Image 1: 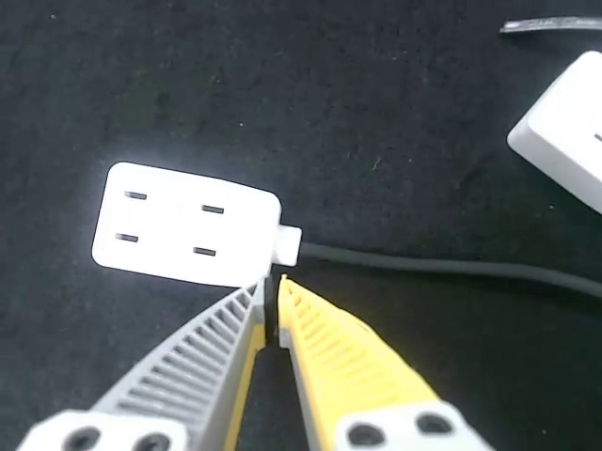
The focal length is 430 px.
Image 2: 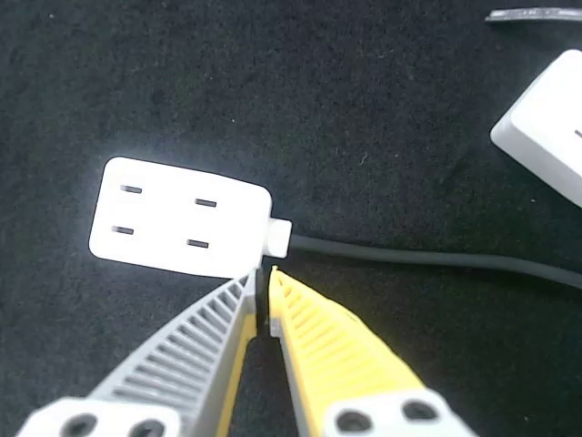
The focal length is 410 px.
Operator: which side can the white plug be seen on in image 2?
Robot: Left.
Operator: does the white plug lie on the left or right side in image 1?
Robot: Left.
